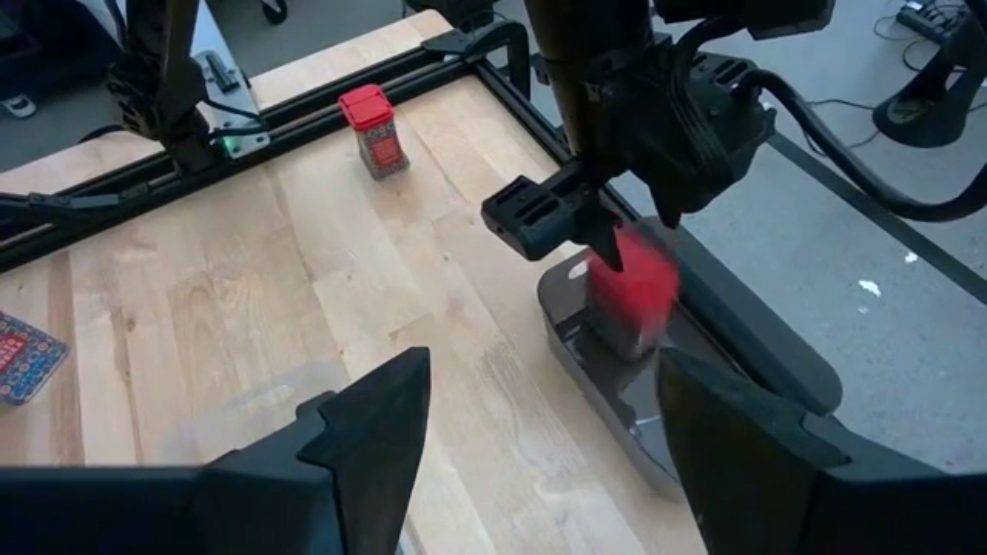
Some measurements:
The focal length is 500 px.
**Question:** 8 cm of clearance, enough for the red lid near <364, 105>? Write 1 for yes and 0 for no.
**Answer:** 1

**Question:** Checking: how far is the red lid near <364, 105> from my camera right now? Reply in plain English.
**Answer:** Around 53.3 cm.

